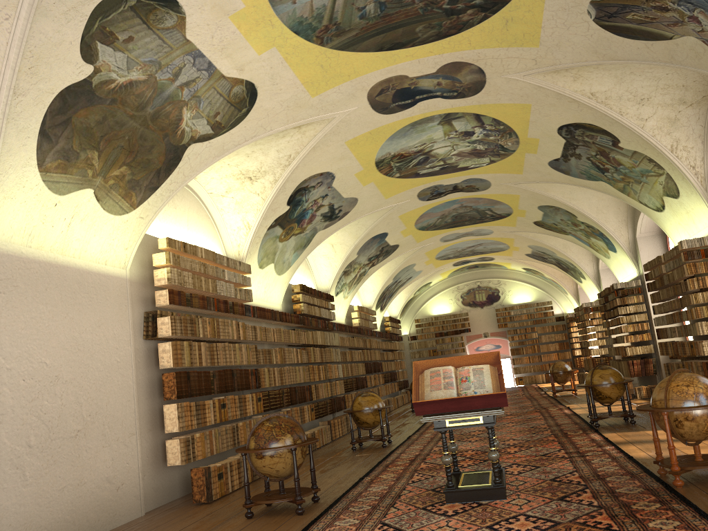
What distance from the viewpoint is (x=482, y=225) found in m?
26.2

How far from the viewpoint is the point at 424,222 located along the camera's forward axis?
23937mm

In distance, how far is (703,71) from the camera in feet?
31.8

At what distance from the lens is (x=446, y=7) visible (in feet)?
32.1

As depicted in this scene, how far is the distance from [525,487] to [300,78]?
7714mm

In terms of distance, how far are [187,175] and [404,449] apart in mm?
7897

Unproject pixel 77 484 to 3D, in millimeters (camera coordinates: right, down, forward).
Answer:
(-3970, 2969, 8810)

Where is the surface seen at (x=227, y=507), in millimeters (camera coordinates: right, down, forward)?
(-2058, 3752, 9998)

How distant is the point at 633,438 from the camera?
12.1 metres

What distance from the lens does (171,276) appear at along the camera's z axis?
11.2m

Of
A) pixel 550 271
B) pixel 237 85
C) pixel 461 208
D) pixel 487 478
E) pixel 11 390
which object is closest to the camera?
pixel 11 390

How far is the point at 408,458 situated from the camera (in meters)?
12.9

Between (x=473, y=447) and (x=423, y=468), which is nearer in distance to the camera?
(x=423, y=468)

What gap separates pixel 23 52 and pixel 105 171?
98.6 inches

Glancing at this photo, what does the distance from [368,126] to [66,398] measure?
8.51 m

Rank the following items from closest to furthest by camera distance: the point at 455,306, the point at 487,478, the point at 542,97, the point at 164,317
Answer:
the point at 487,478, the point at 164,317, the point at 542,97, the point at 455,306

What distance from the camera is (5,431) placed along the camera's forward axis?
303 inches

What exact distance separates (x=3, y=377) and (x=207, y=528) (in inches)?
134

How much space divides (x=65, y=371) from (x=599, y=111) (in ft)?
36.7

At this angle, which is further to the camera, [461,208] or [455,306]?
[455,306]

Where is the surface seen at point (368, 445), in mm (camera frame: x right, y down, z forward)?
(374, 4427, 16167)

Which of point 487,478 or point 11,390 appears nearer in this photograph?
point 11,390

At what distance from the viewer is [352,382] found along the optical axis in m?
23.4
